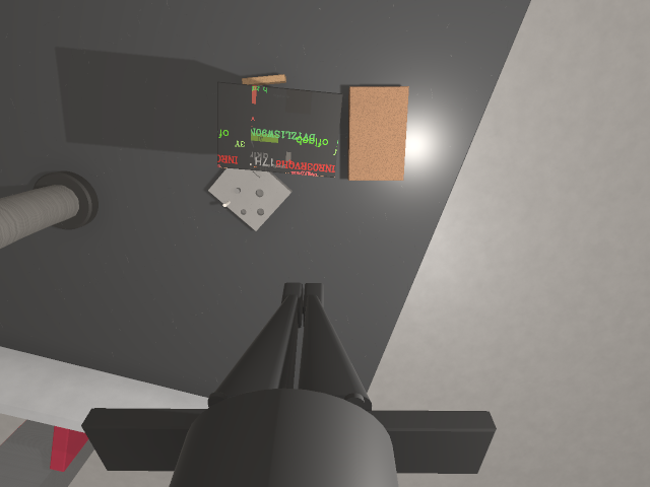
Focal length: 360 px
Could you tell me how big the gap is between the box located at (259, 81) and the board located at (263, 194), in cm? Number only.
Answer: 8.6
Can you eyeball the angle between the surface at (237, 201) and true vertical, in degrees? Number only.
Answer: 90
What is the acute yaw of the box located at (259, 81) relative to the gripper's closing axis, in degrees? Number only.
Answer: 5
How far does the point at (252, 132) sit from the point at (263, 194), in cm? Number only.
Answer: 25.5
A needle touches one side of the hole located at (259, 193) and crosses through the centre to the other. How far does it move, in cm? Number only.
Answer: 1.2
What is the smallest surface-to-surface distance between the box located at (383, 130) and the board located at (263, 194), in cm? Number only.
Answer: 8.9
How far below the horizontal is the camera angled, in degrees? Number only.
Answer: 72
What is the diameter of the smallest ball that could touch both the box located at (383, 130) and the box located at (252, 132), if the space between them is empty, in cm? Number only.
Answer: 2.0
